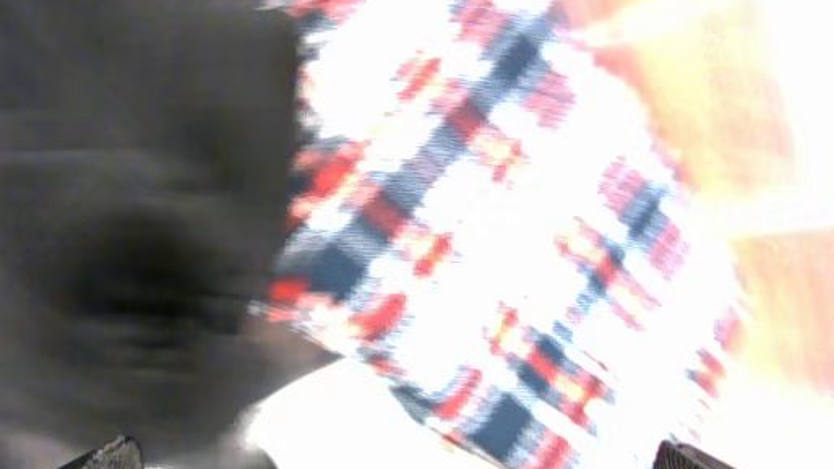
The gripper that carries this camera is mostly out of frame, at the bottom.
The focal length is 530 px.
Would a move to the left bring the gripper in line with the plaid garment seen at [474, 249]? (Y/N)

N

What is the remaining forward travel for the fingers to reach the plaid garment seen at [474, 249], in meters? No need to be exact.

0.08 meters

